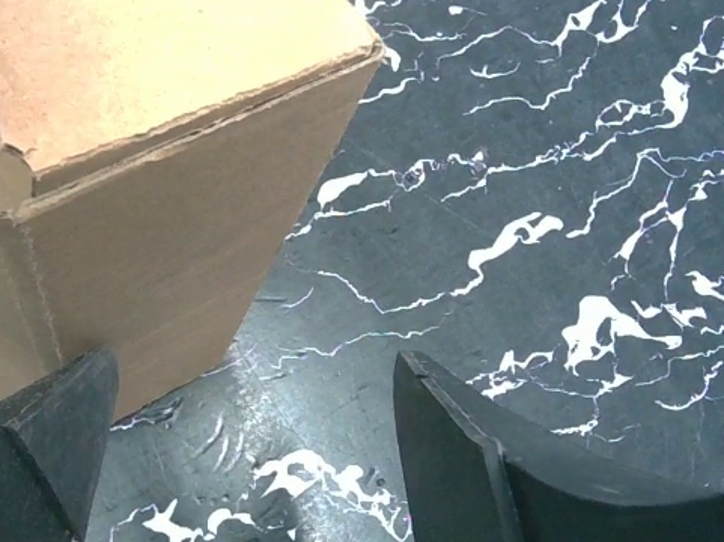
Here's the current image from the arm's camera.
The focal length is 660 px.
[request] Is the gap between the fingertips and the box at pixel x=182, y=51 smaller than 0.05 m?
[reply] no
